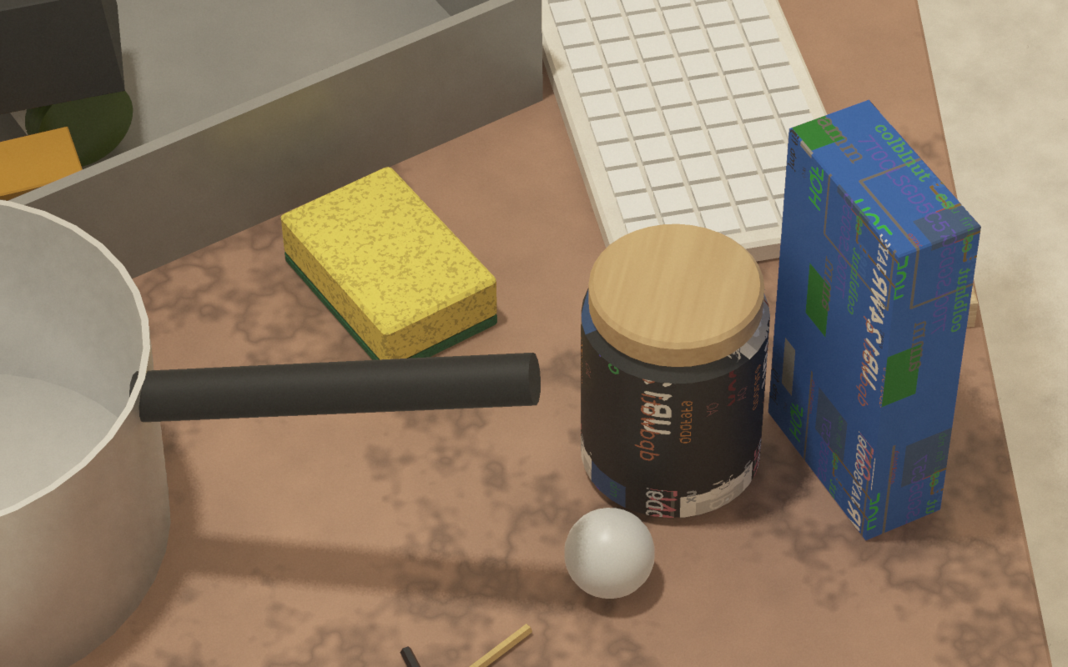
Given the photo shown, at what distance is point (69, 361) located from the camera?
1.335 m

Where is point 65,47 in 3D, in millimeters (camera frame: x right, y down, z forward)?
(-226, -139, 1387)

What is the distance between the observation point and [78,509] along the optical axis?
1183 mm

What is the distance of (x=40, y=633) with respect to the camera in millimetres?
1215

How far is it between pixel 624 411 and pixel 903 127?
30.6cm

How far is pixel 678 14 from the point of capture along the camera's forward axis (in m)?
1.513

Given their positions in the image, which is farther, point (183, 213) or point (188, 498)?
point (183, 213)

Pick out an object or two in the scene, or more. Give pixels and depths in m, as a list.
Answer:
- sponge (390,268): 1.365 m
- ball (609,553): 1.238 m

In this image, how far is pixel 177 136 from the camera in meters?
1.366

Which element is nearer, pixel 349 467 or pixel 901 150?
pixel 901 150

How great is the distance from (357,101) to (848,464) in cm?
31.8

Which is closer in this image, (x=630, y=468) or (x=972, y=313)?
(x=630, y=468)

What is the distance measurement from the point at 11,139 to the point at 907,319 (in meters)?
0.475

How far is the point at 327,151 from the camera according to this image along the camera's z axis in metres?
1.426

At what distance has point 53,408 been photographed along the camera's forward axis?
1.342 m

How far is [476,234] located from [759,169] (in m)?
0.146

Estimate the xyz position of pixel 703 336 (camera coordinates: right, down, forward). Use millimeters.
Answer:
(72, 1, 1217)

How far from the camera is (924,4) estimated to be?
267.1 centimetres
